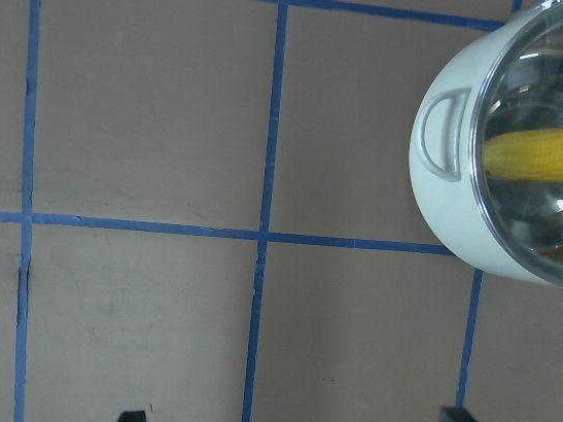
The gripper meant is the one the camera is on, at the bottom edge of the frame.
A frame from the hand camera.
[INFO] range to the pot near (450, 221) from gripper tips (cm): 33
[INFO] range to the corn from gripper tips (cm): 38
